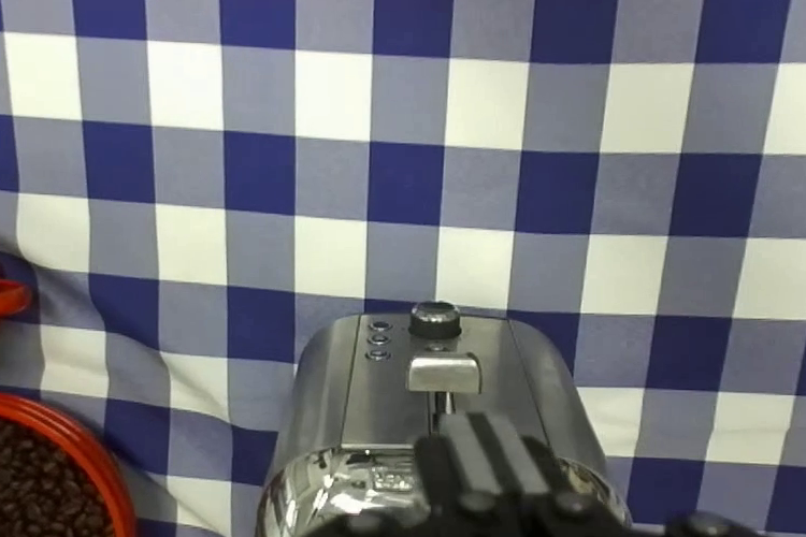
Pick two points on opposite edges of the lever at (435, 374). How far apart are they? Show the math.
Physical span ≈ 2.7 cm
Edges: (408, 374), (479, 374)
Apparent span = 479 − 408 = 71 px
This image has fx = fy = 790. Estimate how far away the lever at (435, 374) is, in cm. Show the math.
Depth = focal length × physical span ÷ apparent span = 790 × 2.7 ÷ 71 = 30.0 cm
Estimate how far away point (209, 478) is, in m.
0.499
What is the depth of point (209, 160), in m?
0.437
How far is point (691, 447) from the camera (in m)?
0.456
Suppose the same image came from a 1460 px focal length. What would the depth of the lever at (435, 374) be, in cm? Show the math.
Depth = focal length × physical span ÷ apparent span = 1460 × 2.7 ÷ 71 = 55.5 cm
